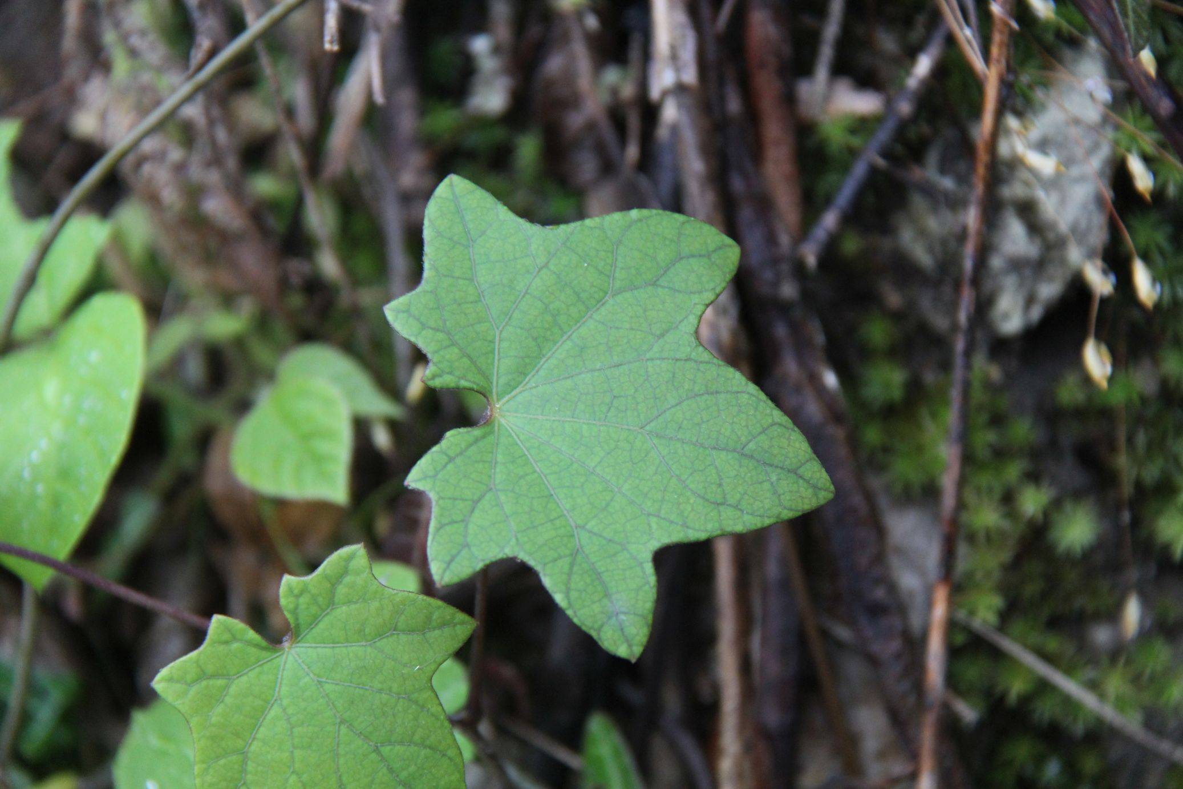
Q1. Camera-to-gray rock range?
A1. 180 millimeters

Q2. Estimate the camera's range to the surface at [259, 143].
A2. 242 millimeters

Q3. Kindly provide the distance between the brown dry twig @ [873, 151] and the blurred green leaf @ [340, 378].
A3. 119 millimeters

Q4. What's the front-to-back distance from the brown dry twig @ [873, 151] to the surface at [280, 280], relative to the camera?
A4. 43 millimeters

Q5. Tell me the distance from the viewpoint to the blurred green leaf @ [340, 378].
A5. 205 millimeters

